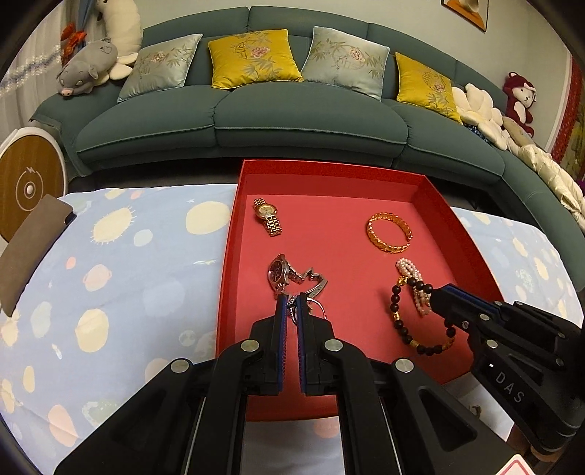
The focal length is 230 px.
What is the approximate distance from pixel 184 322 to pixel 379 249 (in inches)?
8.01

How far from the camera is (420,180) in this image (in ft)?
0.874

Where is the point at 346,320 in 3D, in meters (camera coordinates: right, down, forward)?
(0.044, 0.062, 0.178)

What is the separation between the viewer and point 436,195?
24.1cm

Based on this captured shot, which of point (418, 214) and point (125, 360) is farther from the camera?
point (418, 214)

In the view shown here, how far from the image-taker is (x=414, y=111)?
787mm

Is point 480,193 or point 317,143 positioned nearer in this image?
point 317,143

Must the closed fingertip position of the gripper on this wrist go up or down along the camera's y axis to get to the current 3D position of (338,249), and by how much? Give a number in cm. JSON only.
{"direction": "up", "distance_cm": 3.1}

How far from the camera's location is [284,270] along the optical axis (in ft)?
0.595

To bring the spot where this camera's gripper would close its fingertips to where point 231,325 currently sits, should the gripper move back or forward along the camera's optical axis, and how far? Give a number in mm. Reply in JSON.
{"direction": "forward", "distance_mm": 19}

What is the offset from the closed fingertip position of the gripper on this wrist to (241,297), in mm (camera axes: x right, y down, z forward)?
(-43, 8, 51)

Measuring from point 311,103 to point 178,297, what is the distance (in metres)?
0.751

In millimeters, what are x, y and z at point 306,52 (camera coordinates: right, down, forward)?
(68, -1001, 858)

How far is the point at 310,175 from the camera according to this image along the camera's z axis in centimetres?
25.7

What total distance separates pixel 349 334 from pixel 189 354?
127 millimetres

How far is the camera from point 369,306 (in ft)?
0.616

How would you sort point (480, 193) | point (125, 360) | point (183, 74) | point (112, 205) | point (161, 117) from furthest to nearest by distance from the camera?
point (480, 193) > point (183, 74) > point (161, 117) > point (112, 205) > point (125, 360)

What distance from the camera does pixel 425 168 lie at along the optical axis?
807mm

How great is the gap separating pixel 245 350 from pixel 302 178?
22.2cm

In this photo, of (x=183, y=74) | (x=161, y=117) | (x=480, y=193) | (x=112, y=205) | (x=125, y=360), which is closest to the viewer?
(x=125, y=360)

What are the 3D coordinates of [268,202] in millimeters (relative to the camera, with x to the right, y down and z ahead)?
(-29, -51, 263)

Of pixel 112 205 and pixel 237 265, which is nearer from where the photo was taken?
pixel 237 265

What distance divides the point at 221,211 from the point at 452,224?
10.59 inches

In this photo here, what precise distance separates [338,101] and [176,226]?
770mm

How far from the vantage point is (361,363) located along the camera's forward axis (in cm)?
6.4

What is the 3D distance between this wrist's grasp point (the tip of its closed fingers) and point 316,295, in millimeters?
57

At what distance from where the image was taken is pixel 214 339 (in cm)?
15.6
